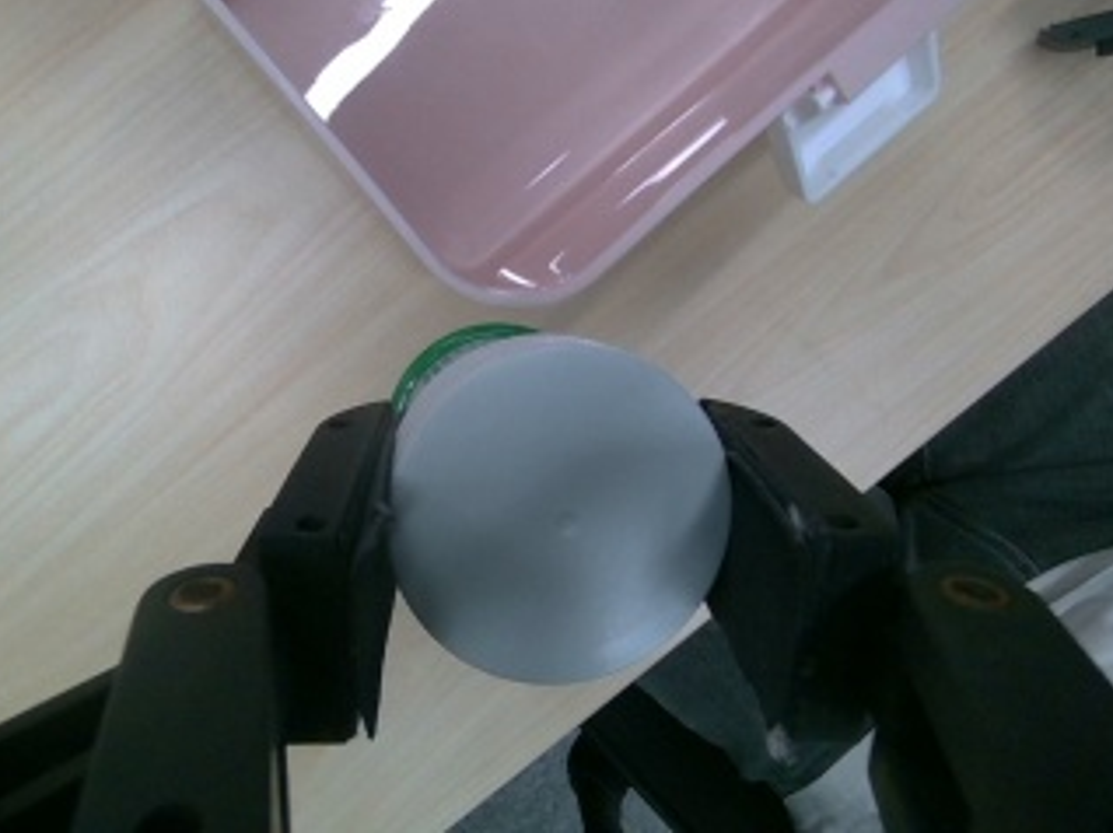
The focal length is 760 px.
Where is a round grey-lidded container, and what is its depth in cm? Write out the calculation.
Position in the image: (554, 509)
Edges: (386, 482), (727, 538)
Size in the image = sqrt((727 - 386)^2 + (538 - 482)^2) = 346 px
Real size ≈ 4.1 cm
Depth = focal length * real size / size in the image = 760 * 4.1 / 346 = 9.0 cm
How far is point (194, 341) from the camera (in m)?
0.276
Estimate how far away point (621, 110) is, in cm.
28.1
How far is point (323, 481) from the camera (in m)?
0.083
